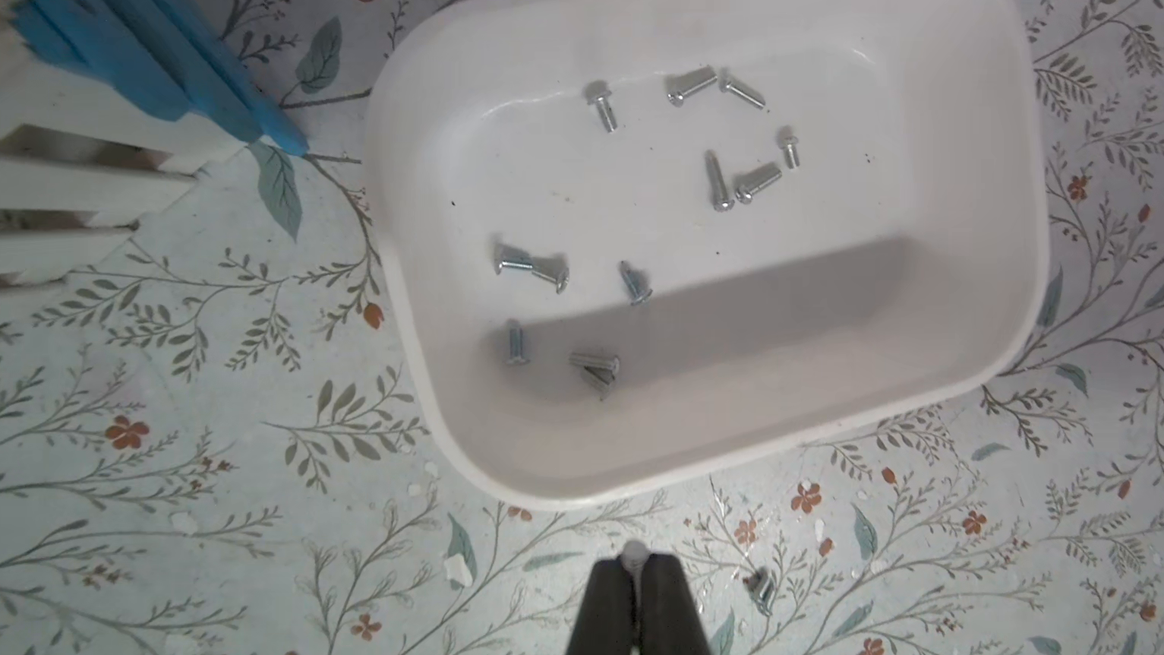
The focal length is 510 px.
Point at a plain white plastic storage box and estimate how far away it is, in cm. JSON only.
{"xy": [840, 303], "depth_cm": 25.1}
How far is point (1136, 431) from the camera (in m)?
0.290
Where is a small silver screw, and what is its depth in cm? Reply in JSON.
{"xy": [638, 287], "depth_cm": 23.1}
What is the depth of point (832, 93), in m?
0.240
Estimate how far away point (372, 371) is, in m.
0.224
